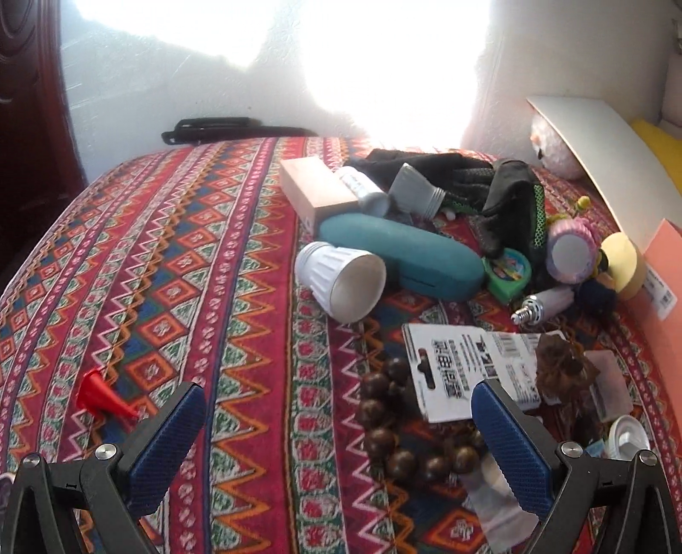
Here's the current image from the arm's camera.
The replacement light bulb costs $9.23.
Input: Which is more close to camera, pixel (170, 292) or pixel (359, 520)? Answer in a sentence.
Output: Looking at pixel (170, 292) and pixel (359, 520), the camera sits closer to pixel (359, 520).
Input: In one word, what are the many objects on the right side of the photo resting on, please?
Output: Cloth
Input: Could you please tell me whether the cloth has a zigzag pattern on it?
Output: Yes, it does.
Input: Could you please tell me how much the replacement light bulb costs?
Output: It costs $9.23.
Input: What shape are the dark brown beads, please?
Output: The dark brown beads are round.
